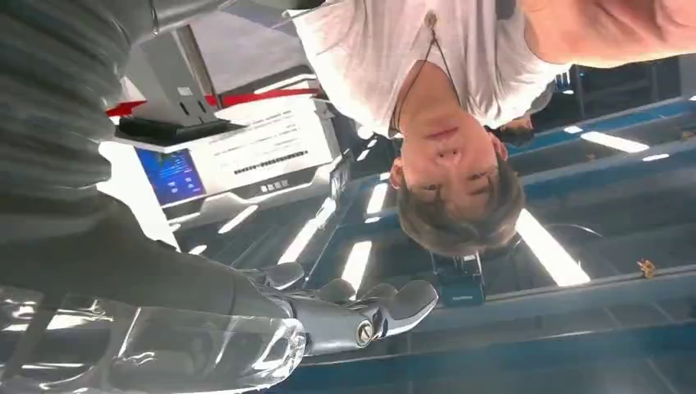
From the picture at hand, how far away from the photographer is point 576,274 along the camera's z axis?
245.6 cm

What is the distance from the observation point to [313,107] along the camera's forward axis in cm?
577.1

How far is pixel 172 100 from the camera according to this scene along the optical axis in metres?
1.17

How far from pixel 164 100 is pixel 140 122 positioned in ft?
0.42

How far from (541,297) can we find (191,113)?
7.773ft

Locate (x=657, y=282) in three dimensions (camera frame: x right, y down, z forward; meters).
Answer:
(1.900, 0.514, 2.161)

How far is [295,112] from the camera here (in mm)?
5809

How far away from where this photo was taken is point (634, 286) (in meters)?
2.20

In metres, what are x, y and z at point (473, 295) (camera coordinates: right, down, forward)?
(0.752, 0.575, 2.125)

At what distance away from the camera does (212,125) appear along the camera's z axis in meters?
1.28

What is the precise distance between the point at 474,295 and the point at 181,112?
1834 mm

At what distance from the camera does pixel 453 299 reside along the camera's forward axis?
2.17 m

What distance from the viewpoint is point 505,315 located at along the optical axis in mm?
2467

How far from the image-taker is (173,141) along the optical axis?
1.14 metres

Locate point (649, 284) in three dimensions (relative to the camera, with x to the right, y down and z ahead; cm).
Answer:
(186.1, 52.7, 217.4)
